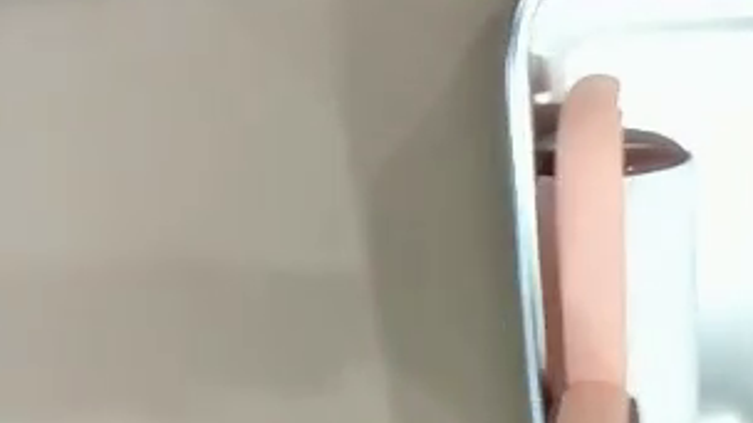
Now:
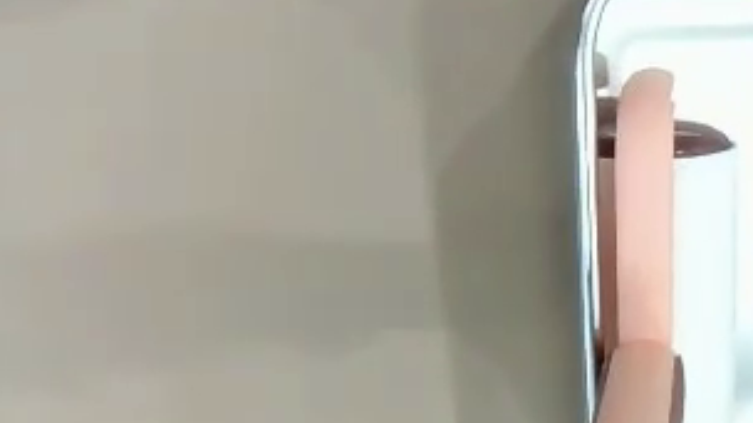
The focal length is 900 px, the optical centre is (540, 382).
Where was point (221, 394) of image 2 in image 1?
out of view
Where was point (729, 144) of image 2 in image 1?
[684, 156]
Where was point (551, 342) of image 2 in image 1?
[498, 369]
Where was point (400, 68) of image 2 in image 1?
[321, 79]
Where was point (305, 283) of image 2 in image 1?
[230, 317]
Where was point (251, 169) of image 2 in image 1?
[165, 197]
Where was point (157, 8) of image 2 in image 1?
[57, 27]
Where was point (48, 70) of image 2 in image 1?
out of view
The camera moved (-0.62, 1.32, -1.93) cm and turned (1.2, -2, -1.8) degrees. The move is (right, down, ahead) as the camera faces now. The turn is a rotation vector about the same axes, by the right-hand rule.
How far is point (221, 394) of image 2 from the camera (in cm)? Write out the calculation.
Same point in image 1: out of view, so can't triangulate
Estimated depth ≈ 25.3 cm
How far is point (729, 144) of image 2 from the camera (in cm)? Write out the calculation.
Same point in image 1: (684, 156)
Lens distortion: too large to triangulate
Estimated depth ≈ 21.3 cm
